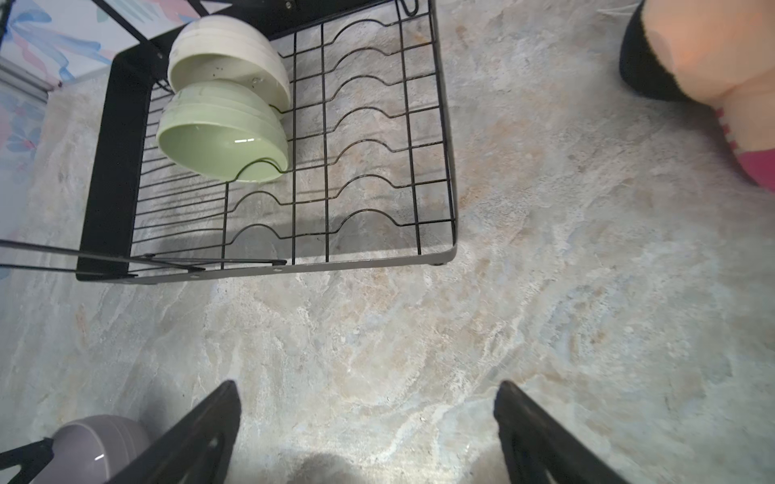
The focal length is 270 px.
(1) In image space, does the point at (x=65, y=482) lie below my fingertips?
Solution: yes
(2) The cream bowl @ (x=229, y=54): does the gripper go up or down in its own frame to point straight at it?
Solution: up
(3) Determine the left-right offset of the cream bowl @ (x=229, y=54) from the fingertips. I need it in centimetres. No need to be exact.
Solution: 13 to the left
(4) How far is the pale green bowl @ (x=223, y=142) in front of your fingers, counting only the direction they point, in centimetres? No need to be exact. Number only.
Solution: 25
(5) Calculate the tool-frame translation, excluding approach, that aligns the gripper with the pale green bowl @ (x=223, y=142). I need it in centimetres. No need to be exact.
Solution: 17 to the left, 5 up
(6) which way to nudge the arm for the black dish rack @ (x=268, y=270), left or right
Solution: left
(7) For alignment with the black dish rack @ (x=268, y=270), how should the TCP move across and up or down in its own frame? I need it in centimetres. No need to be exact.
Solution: 12 to the left, 7 down
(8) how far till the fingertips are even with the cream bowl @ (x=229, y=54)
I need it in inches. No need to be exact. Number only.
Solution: 9
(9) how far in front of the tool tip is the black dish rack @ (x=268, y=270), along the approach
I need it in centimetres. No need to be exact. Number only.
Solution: 20
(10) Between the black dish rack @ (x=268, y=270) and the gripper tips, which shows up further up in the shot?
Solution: the black dish rack @ (x=268, y=270)
